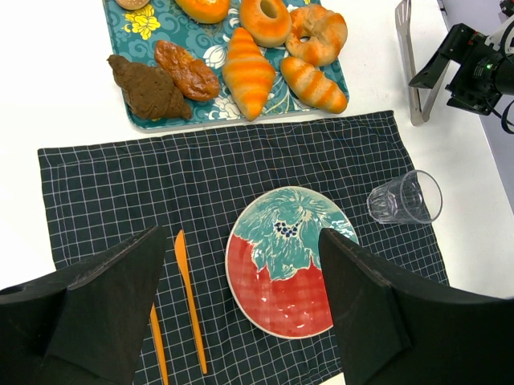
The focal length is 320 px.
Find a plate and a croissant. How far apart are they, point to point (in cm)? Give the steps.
Plate: at (271, 257), depth ≈ 45.9 cm
Croissant: at (249, 75), depth ≈ 45.6 cm
Offset in the image plane ≈ 26.7 cm
Depth offset = 45.9 − 45.6 = 0.3 cm
Straight-line distance = √(offset in the image plane² + depth offset²) = √(26.7² + 0.3²) = 26.7 cm
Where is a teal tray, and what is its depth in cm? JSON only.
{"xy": [134, 30], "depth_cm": 46.2}
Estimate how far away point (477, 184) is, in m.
0.648
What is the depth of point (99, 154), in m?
0.415
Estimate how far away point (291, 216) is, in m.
0.479
